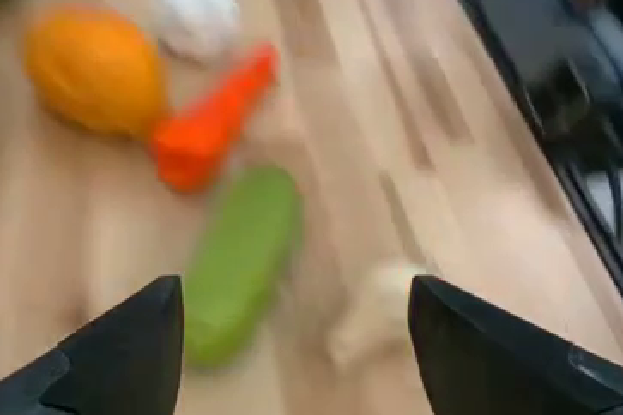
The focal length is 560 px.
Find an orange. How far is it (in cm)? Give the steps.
Pixel: (93, 66)
Edges: (25, 62), (163, 77)
Size in pixels = √((163 - 25)² + (77 - 62)²) = 139 px
Physical size ≈ 7.5 cm
Depth = focal length × physical size / size in pixels = 560 × 7.5 / 139 = 30.2 cm
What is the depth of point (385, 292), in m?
0.274
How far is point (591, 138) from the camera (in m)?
0.378
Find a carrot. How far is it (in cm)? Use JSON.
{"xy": [196, 134], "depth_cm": 30.0}
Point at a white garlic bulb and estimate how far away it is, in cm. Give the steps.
Pixel: (196, 12)
Edges: (155, 11), (237, 11)
Size in pixels = 237 - 155 = 82 px
Physical size ≈ 5.4 cm
Depth = focal length × physical size / size in pixels = 560 × 5.4 / 82 = 36.9 cm
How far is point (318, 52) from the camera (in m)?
0.418
